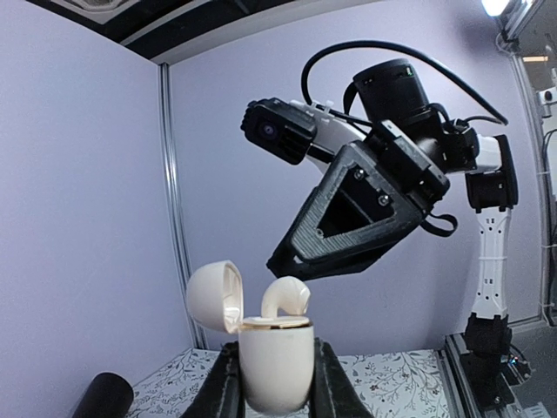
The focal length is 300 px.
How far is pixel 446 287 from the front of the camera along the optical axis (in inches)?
24.88

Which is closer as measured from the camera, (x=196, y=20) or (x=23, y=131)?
(x=23, y=131)

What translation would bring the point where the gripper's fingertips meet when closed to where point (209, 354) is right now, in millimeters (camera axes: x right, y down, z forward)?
(-194, 383, 681)

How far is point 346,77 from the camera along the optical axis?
2.294ft

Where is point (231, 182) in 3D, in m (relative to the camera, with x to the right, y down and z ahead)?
(-0.123, -0.063, 0.823)

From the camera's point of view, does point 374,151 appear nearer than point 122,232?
Yes

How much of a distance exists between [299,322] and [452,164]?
251mm

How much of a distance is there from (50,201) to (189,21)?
1.883 metres

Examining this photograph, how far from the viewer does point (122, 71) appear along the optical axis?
72.3 centimetres

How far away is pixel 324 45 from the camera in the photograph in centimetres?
71.5

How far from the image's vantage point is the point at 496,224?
407mm

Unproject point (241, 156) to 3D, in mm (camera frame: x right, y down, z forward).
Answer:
(-95, -135, 810)

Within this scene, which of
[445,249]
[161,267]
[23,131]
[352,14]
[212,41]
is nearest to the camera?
[23,131]

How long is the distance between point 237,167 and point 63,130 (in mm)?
467

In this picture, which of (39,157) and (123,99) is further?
(123,99)

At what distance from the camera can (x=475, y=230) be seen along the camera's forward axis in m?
0.605

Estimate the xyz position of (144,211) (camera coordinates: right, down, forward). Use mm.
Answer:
(-366, 17, 776)

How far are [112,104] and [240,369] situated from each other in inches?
31.98

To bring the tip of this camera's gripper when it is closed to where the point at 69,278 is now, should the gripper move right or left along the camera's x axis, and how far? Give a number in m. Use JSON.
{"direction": "left", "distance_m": 0.439}

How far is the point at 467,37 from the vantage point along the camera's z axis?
0.577 m

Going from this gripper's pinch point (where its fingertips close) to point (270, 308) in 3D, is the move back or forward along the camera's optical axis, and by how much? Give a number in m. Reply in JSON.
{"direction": "forward", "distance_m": 0.019}

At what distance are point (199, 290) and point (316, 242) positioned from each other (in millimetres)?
76

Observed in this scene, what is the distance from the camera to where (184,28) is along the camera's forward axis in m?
1.900

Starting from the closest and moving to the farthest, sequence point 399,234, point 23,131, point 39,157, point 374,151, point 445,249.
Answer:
point 399,234, point 374,151, point 23,131, point 39,157, point 445,249

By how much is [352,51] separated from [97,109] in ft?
2.214

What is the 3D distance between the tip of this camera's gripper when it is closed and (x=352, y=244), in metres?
0.074

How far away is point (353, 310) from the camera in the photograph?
715 millimetres
